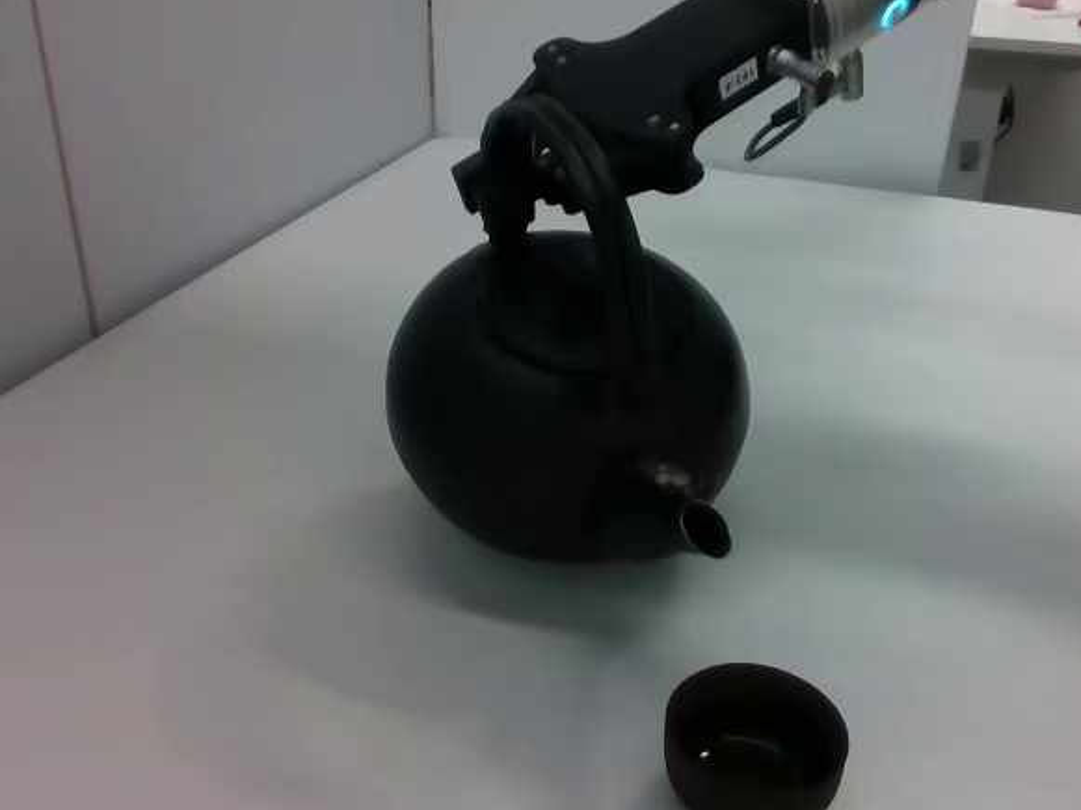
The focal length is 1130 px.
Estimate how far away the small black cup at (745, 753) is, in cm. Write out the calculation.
True size ≈ 5.0 cm
Opposite edges: (665, 753), (847, 753)
Size in the image = 847 - 665 = 182 px
Distance from the camera = focal length · true size / size in the image = 1130 · 5.0 / 182 = 31.0 cm
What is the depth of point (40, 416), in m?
0.514
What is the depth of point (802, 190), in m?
0.831
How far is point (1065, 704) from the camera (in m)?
0.374
